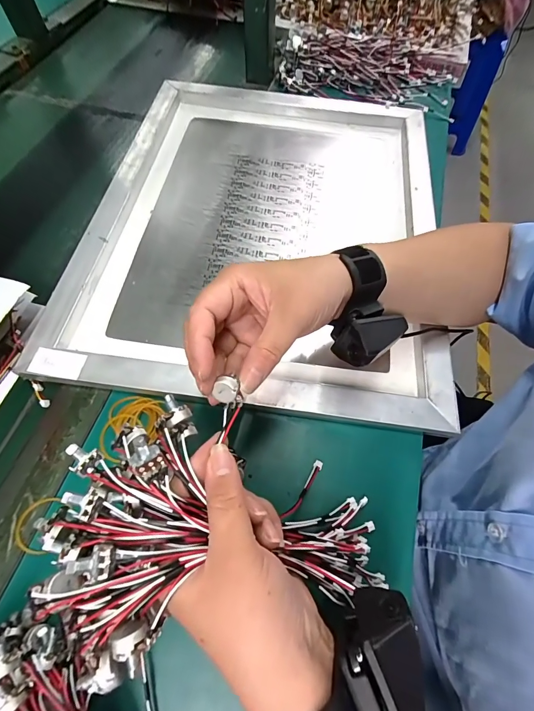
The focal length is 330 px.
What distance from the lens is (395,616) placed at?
17.3 cm

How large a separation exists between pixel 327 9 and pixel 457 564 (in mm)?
884

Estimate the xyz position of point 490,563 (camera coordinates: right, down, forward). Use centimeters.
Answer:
(14.0, 13.1, 20.7)

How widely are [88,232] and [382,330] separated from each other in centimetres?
34.9

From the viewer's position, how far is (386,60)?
1.847 feet

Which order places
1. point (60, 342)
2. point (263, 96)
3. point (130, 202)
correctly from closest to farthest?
1. point (60, 342)
2. point (130, 202)
3. point (263, 96)

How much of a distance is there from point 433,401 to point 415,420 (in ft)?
0.092

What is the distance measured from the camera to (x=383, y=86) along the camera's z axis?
55.3 centimetres

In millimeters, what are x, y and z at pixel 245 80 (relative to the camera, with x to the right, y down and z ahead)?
(-37, -475, 571)

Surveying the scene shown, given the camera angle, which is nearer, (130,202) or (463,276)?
(463,276)

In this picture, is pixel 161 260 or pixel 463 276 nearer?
pixel 463 276

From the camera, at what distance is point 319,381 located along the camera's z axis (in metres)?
0.343

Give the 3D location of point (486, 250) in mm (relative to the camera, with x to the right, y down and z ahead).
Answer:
(194, -93, 287)

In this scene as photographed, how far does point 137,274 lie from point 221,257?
100mm

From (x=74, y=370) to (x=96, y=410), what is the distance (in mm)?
42

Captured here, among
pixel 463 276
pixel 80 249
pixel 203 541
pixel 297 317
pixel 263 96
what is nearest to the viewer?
pixel 203 541

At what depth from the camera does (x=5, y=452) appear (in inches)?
12.50

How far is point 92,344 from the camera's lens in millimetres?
352

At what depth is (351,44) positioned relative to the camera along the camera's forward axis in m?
0.566

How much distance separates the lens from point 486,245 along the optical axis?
0.967ft

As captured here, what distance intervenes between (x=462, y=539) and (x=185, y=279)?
0.360 m

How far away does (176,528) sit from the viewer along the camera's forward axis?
181 mm

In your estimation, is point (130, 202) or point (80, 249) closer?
point (80, 249)
